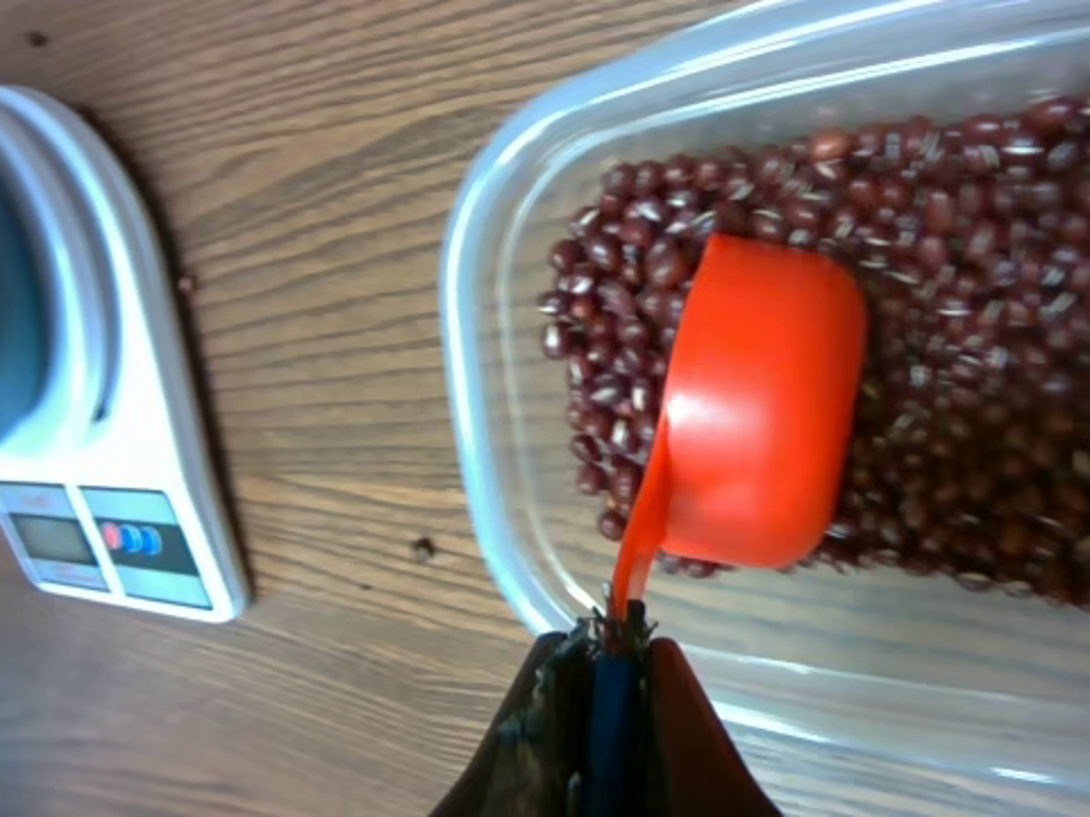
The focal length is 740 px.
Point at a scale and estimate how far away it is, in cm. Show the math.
Position in the image: (98, 477)
Endpoints: (2, 86), (131, 606)
Size in the image = √((131 - 2)² + (606 - 86)²) = 536 px
True size ≈ 21.5 cm
Depth = focal length × true size / size in the image = 740 × 21.5 / 536 = 29.7 cm
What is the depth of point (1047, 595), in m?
0.139
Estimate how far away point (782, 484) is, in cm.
12.7
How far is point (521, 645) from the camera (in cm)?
25.0
